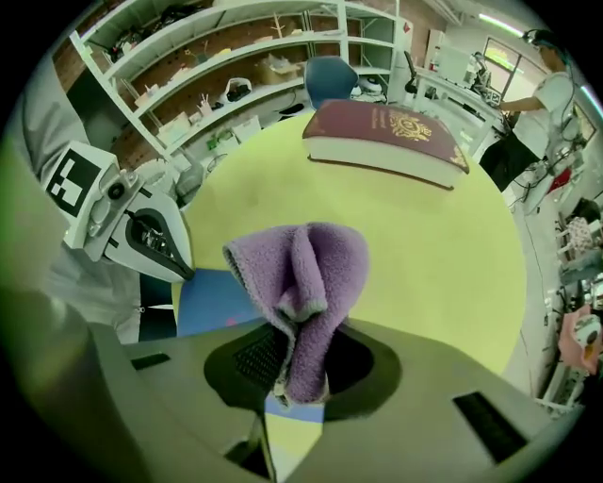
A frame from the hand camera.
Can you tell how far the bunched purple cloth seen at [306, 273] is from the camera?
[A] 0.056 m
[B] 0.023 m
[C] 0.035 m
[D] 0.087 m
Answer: D
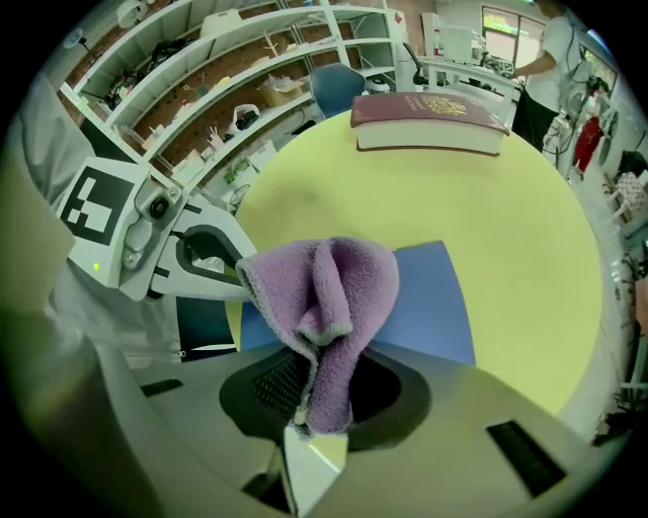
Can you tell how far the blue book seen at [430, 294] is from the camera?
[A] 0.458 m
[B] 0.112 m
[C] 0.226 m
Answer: B
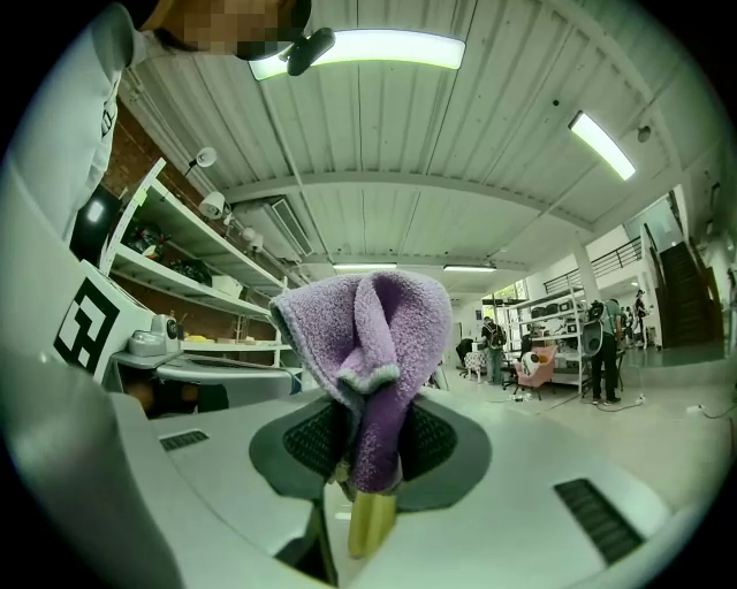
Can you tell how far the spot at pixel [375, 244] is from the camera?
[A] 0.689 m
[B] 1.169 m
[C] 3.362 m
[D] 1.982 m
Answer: C
